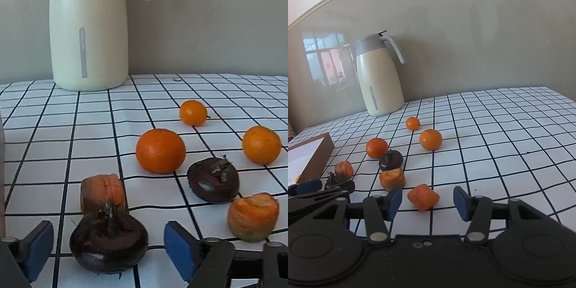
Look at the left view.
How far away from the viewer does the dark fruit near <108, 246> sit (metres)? 0.149
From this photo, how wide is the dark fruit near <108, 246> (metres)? 0.040
